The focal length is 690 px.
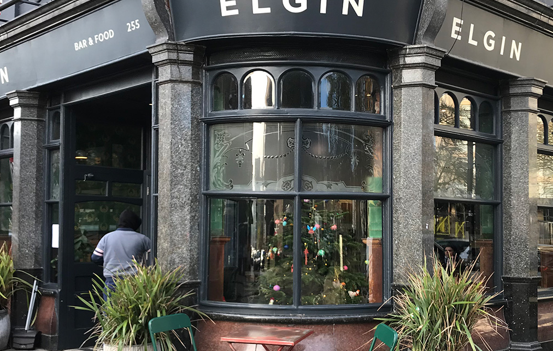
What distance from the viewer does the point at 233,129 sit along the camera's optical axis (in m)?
7.24

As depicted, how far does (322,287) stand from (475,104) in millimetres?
3209

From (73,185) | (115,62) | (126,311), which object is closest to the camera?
(126,311)

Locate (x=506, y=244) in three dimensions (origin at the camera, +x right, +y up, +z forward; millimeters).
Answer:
(2903, -867, 8565)

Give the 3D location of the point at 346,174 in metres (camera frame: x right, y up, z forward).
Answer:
(0.73, 0.01, 7.14)

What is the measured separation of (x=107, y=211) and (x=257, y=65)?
414 cm

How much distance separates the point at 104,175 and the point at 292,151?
12.8ft

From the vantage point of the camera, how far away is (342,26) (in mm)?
6761

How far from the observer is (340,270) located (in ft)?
23.4

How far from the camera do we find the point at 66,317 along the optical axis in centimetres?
952

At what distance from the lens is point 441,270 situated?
6521 millimetres

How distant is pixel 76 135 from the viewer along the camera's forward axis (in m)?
9.75

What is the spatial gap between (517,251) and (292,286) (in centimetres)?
317

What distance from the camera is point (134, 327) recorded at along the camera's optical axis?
661cm

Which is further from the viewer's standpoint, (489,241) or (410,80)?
(489,241)

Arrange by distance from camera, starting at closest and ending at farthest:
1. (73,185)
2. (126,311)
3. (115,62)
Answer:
(126,311)
(115,62)
(73,185)

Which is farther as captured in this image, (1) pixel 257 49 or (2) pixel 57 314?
(2) pixel 57 314

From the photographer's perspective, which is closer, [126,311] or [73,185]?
[126,311]

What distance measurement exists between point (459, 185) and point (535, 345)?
218 centimetres

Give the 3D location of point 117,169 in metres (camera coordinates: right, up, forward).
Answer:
(-2.31, 0.09, 10.11)

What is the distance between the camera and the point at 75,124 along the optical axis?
32.0 ft

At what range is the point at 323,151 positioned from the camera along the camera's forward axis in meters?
7.08

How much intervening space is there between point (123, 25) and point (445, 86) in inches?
149
